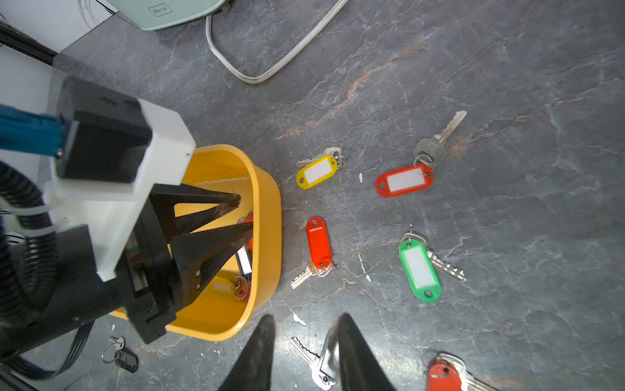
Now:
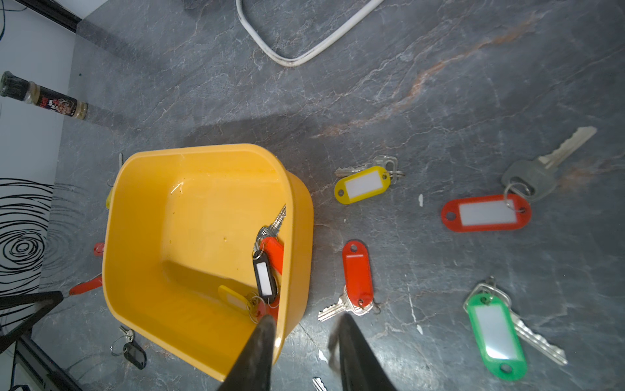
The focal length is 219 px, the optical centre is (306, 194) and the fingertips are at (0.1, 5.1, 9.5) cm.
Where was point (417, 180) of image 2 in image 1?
[357, 163]
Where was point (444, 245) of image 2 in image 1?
[380, 209]
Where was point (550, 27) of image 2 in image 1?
[433, 44]
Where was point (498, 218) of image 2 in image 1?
[413, 183]
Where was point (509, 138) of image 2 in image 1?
[415, 124]
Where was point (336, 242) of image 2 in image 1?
[300, 221]
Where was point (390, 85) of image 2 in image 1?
[332, 92]
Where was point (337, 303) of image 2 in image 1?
[305, 271]
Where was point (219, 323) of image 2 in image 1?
[207, 305]
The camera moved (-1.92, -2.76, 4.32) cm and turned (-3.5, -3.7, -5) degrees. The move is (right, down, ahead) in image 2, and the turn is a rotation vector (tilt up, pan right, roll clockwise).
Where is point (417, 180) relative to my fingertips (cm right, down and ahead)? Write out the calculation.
In image 1: (357, 163)
Lens distortion: small
With the camera's turn undone = (357, 163) rotated by (3.5, 3.7, 5) degrees = (376, 154)
Parallax in x = 376 - 417 = -41 px
Pixels from centre = 376 - 306 = 70 px
Depth = (focal length · move right - pixels from centre · move ahead) / parallax = (219 · (-1.92) - 70 · 4.32) / (-41) = (-420.48 - 302.4) / (-41) = -722.88 / (-41) = 17.6 cm
Right of the camera = (x - centre x) · depth / focal length = (417 - 306) · 17.6 / 219 = 8.9 cm
Down from the camera = (y - centre y) · depth / focal length = (180 - 194) · 17.6 / 219 = -1.1 cm
Offset = (right, down, depth) - fingertips = (8.9, -1.1, 17.6) - (0.1, 5.1, 9.5) = (8.8, -6.2, 8.1) cm
Between the fingers? no
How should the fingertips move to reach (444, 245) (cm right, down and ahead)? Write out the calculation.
In image 1: (380, 209)
Lens distortion: small
With the camera's turn undone = (380, 209) rotated by (3.5, 3.7, 5) degrees = (395, 203)
Parallax in x = 395 - 444 = -49 px
Pixels from centre = 395 - 306 = 89 px
Depth = (focal length · move right - pixels from centre · move ahead) / parallax = (219 · (-1.92) - 89 · 4.32) / (-49) = (-420.48 - 384.48) / (-49) = -804.96 / (-49) = 16.4 cm
Right of the camera ≈ 10.4 cm
Down from the camera ≈ 3.6 cm
Offset = (right, down, depth) - fingertips = (10.4, 3.6, 16.4) - (0.1, 5.1, 9.5) = (10.3, -1.5, 6.9) cm
Between the fingers? no
